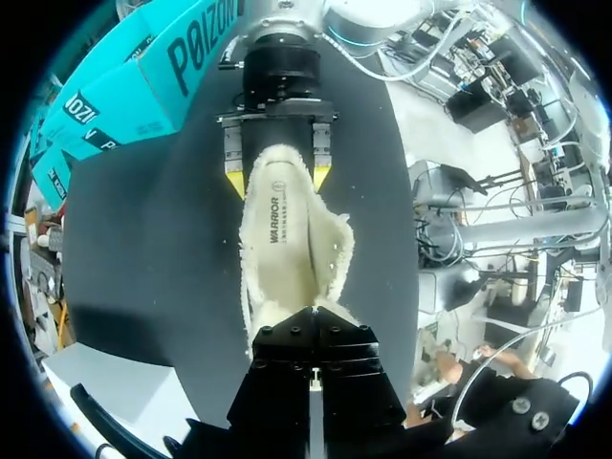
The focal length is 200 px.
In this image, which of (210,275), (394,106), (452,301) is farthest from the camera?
(394,106)

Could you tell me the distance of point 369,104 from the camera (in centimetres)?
30.0

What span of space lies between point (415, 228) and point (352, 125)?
19.3 cm

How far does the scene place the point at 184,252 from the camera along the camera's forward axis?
8.50 inches

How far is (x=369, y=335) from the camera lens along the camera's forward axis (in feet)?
0.244

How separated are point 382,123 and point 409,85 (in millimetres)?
1640

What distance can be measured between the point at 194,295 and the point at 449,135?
2067 millimetres

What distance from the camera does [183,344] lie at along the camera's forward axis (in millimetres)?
202

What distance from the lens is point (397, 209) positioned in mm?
289

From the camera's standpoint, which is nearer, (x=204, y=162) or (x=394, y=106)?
(x=204, y=162)

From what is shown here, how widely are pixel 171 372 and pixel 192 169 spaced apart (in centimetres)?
29.0

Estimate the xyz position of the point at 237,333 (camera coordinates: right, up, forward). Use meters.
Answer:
(-0.097, -0.124, 0.222)

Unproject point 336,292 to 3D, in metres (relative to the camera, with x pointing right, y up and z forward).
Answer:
(0.019, -0.047, 0.163)

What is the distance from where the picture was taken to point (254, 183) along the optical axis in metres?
0.204

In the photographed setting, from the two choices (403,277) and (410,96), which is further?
(410,96)

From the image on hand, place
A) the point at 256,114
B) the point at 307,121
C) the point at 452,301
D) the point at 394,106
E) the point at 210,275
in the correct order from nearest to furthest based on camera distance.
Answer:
1. the point at 256,114
2. the point at 210,275
3. the point at 307,121
4. the point at 452,301
5. the point at 394,106

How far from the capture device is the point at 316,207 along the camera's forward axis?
206 mm

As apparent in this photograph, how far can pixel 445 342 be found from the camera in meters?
1.190

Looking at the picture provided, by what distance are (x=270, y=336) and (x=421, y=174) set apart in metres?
1.053

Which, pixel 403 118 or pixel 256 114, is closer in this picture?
pixel 256 114

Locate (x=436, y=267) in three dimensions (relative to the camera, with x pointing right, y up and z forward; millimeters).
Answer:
(635, -163, 898)

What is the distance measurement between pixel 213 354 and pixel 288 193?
232 mm

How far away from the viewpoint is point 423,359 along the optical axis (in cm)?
112.7
